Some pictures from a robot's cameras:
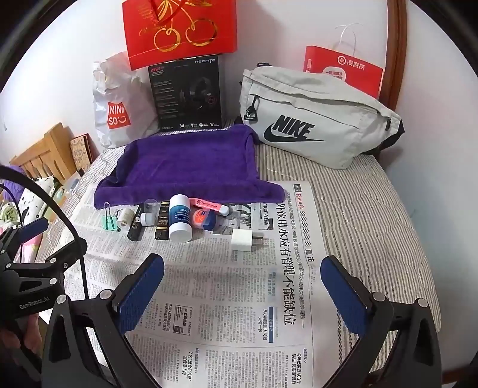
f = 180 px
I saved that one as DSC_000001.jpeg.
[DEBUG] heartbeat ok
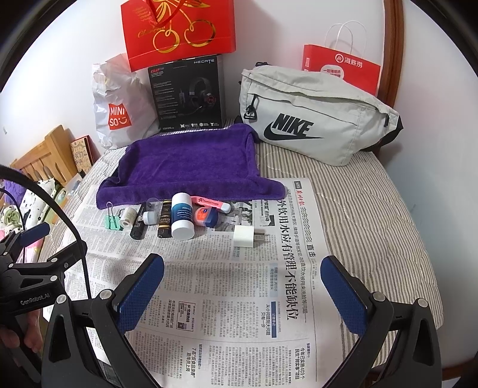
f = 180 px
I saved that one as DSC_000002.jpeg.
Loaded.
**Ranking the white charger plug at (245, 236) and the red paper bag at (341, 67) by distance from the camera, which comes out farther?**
red paper bag

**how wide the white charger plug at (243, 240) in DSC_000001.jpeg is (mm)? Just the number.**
29

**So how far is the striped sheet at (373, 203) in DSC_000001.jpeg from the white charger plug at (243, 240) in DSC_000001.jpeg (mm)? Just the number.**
296

